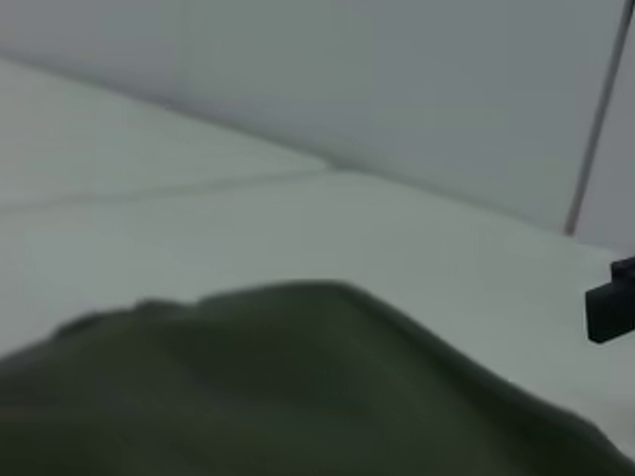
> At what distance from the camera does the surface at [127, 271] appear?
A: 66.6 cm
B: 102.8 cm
A
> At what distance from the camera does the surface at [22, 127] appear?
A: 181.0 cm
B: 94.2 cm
B
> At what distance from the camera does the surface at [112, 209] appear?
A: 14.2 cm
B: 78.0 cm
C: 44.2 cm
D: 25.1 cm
B
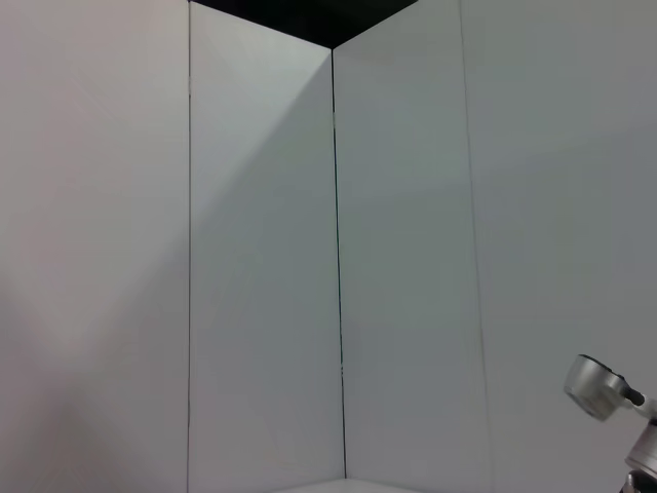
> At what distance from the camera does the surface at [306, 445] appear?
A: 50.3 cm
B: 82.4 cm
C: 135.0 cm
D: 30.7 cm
C
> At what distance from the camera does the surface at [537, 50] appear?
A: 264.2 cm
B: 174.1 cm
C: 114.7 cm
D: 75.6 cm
C
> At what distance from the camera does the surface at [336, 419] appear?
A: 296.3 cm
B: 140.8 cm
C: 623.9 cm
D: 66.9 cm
B
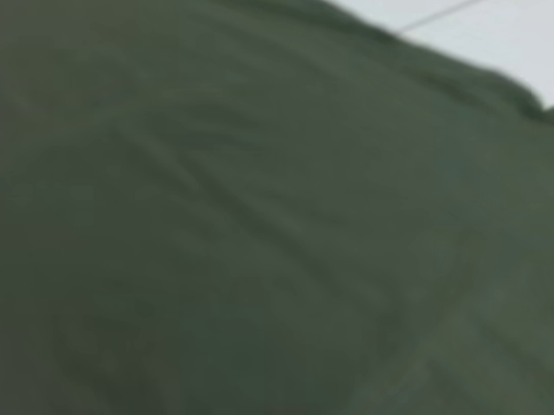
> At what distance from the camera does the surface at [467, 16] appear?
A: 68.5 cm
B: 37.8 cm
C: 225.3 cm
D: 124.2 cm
A
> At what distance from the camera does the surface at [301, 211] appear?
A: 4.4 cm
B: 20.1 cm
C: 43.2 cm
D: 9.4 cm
C
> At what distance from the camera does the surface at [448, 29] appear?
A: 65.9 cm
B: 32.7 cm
A
